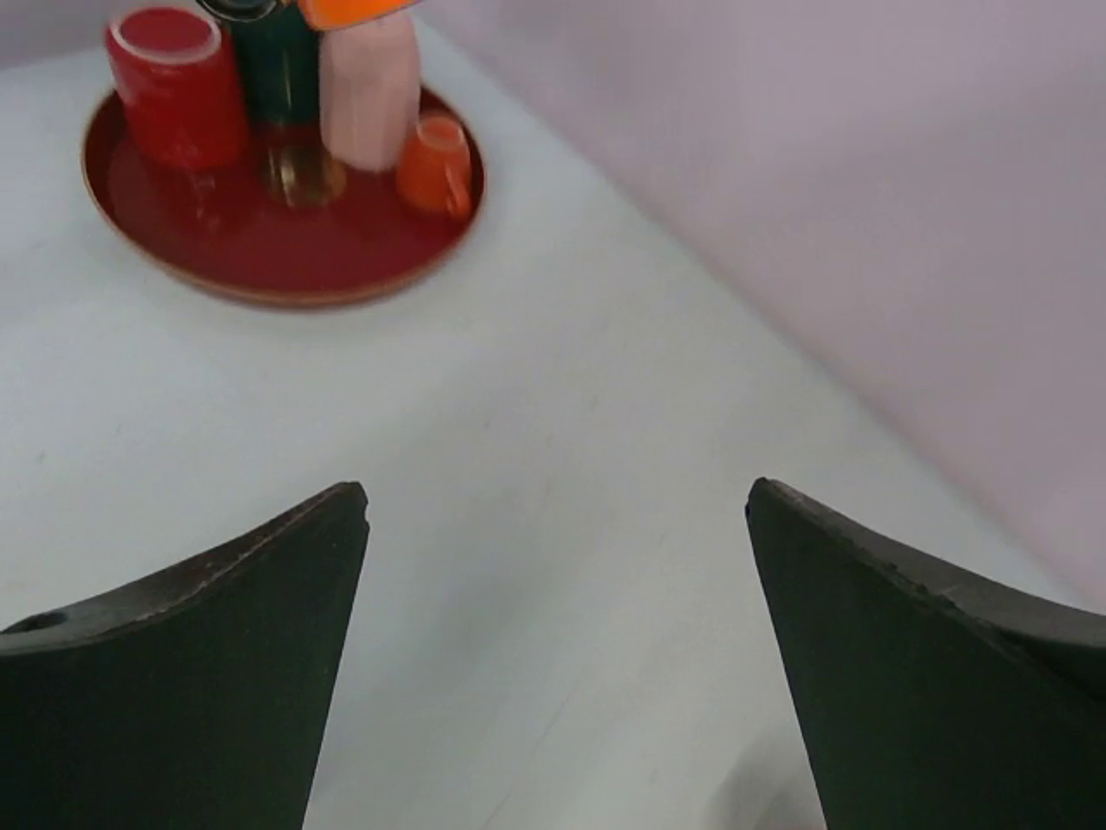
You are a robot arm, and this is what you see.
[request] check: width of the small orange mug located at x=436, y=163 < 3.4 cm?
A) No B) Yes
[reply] A)
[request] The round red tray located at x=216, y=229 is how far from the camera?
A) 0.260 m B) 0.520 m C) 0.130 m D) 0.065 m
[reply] B)
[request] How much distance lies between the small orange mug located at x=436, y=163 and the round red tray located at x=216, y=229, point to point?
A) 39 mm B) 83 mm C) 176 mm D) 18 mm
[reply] C)
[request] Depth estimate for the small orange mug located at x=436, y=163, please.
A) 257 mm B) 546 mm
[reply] B)
